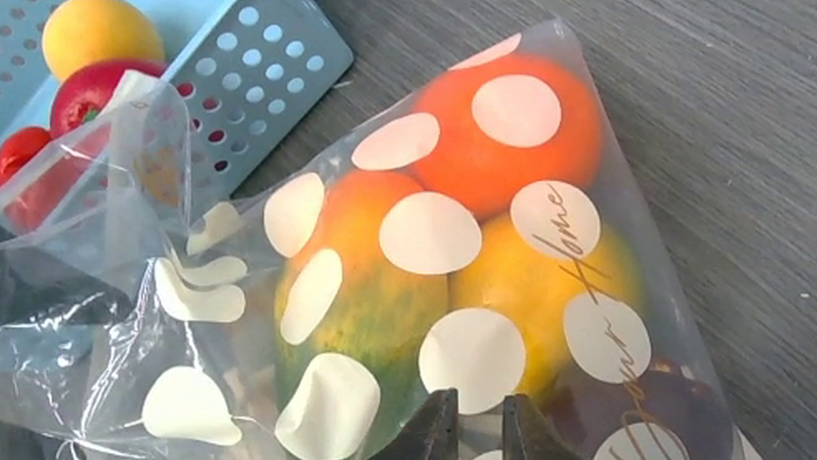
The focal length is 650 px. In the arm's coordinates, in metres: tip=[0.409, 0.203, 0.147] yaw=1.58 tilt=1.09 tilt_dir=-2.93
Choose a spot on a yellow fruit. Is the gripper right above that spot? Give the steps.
Yellow fruit: pixel (92, 29)
Spot straight below the gripper: (599, 422)
Gap right in the picture ≈ -0.252 m
Gap up in the picture ≈ 0.209 m
Picture right, in the arm's axes = (cos(yaw), sin(yaw)) = (cos(1.58), sin(1.58)) = (-0.009, 1.000)
Picture up, in the arm's axes = (-sin(yaw), cos(yaw)) = (-1.000, -0.009)
Move = gap right × picture right + gap up × picture up = -0.252 × (-0.009, 1.000) + 0.209 × (-1.000, -0.009) = (-0.207, -0.254) m
New position = tip + move = (0.409, 0.203) + (-0.207, -0.254) = (0.202, -0.051) m
Length of the move = √((-0.207)² + (-0.254)²) = 0.328 m
Lined up (within 0.02 m)? 0.328 ≥ 0.02, so no
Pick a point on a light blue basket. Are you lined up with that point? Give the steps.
Light blue basket: pixel (258, 50)
Spot straight below the gripper: (599, 422)
Gap right in the picture ≈ -0.138 m
Gap up in the picture ≈ 0.168 m
Picture right, in the arm's axes = (cos(yaw), sin(yaw)) = (cos(1.58), sin(1.58)) = (-0.009, 1.000)
Picture up, in the arm's axes = (-sin(yaw), cos(yaw)) = (-1.000, -0.009)
Move = gap right × picture right + gap up × picture up = -0.138 × (-0.009, 1.000) + 0.168 × (-1.000, -0.009) = (-0.167, -0.140) m
New position = tip + move = (0.409, 0.203) + (-0.167, -0.140) = (0.242, 0.063) m
Length of the move = √((-0.167)² + (-0.140)²) = 0.218 m
Lined up (within 0.02 m)? 0.218 ≥ 0.02, so no
